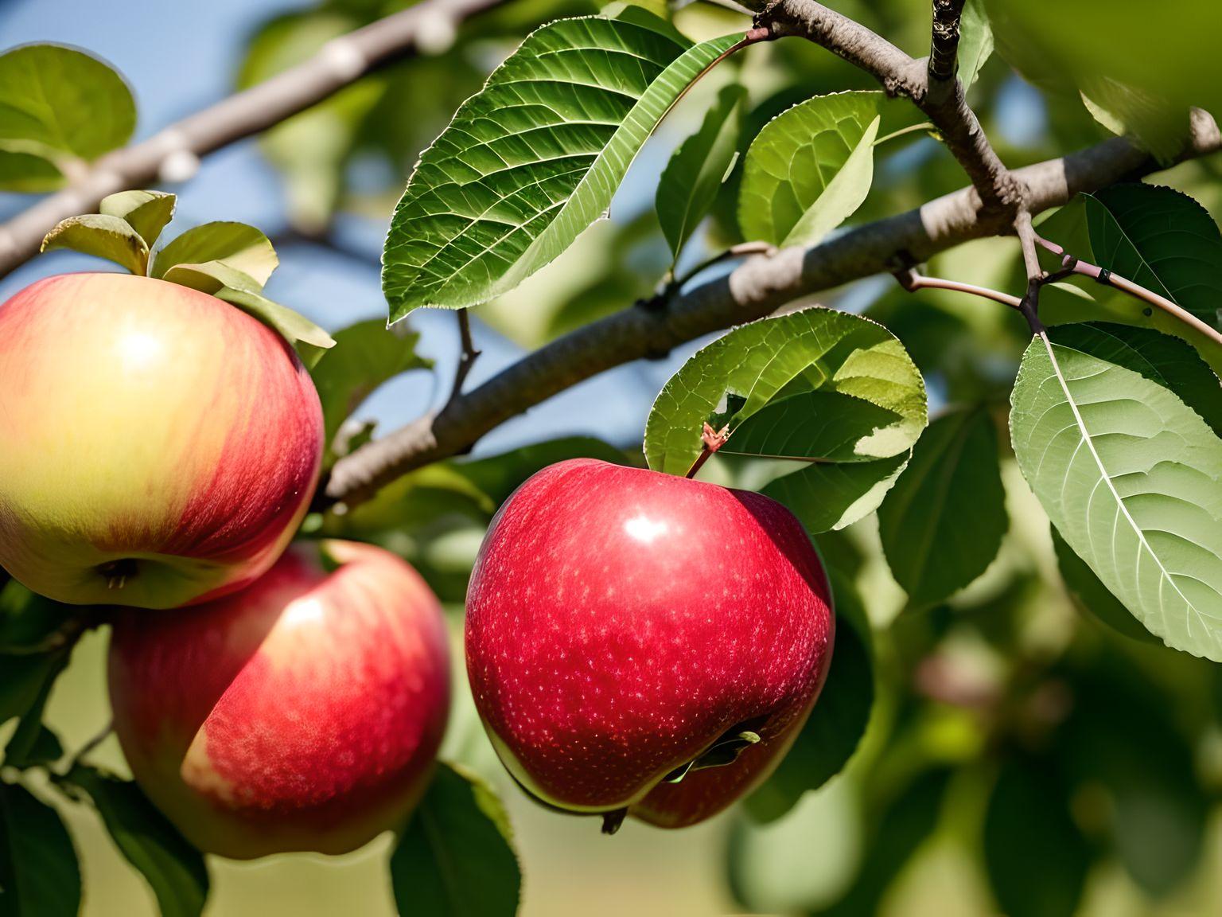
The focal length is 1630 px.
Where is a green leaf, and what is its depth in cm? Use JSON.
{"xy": [531, 159], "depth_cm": 33.5}
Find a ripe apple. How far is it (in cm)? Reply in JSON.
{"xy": [645, 638], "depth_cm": 33.8}
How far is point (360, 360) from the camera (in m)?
0.46
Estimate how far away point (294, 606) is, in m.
0.42
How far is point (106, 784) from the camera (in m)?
0.44
